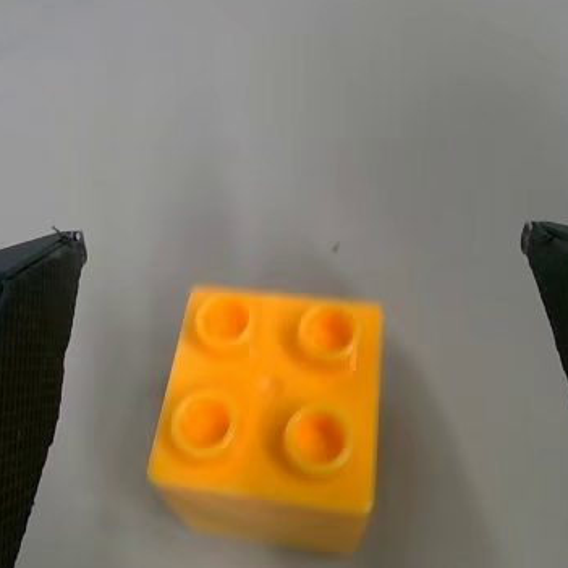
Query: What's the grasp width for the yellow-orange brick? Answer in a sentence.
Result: It measures about 3.6 centimetres.
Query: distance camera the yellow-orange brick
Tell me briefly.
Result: Looks like 10.7 centimetres.
